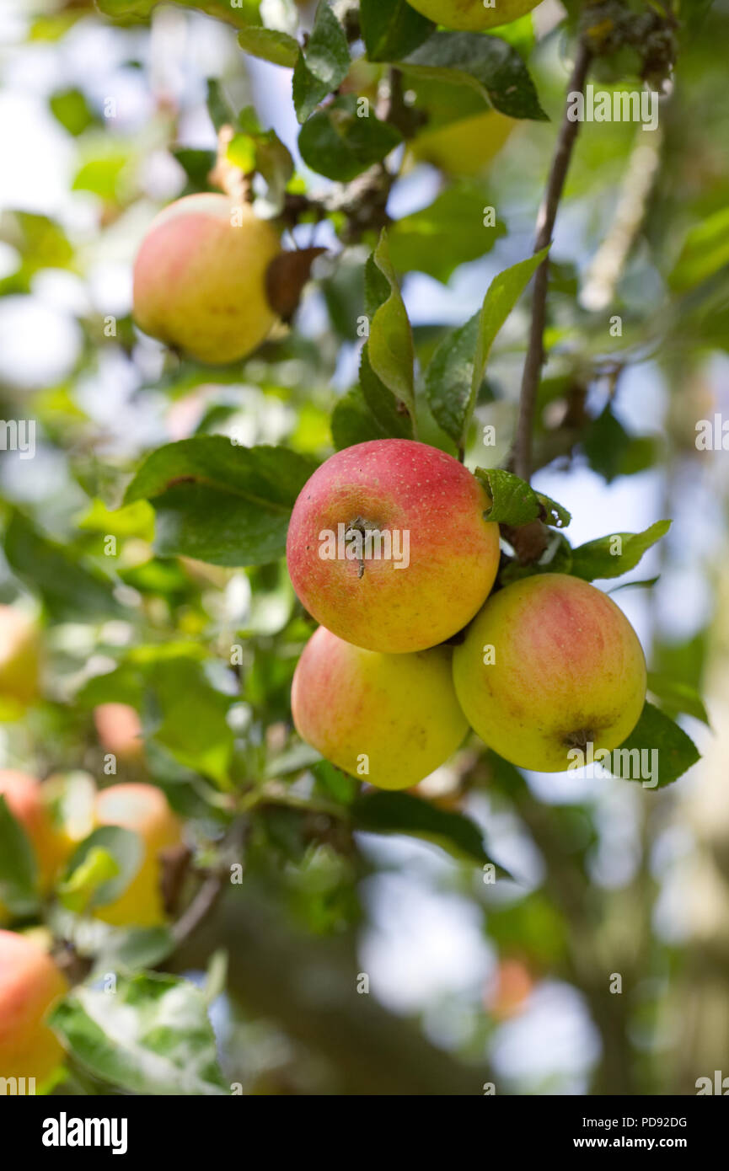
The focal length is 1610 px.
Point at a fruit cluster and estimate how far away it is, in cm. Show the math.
Position in the image: (444, 629)
Opposite edges: (293, 510), (609, 748)
Span in the image = sqrt((609 - 293)^2 + (748 - 510)^2) = 396 px
Actual span: about 12.7 cm
Distance = focal length * actual span / span in the image = 1610 * 12.7 / 396 = 51.6 cm
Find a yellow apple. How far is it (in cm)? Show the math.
Position in the image: (549, 672)
Opposite edges: (538, 771), (564, 574)
Span in the image = sqrt((564 - 538)^2 + (771 - 574)^2) = 199 px
Actual span: about 6.4 cm
Distance = focal length * actual span / span in the image = 1610 * 6.4 / 199 = 51.8 cm
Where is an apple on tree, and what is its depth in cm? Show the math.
Position in the image: (415, 540)
Opposite edges: (363, 444), (422, 648)
Span in the image = sqrt((422 - 363)^2 + (648 - 444)^2) = 212 px
Actual span: about 6.6 cm
Distance = focal length * actual span / span in the image = 1610 * 6.6 / 212 = 50.1 cm
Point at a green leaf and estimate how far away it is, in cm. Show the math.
Position in the image: (485, 342)
Opposite edges: (449, 433), (545, 248)
Span in the image = sqrt((545 - 449)^2 + (433 - 248)^2) = 208 px
Actual span: about 7.0 cm
Distance = focal length * actual span / span in the image = 1610 * 7.0 / 208 = 54.2 cm
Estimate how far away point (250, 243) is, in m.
0.68
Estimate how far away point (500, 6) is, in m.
0.54
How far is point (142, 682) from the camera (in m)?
0.77
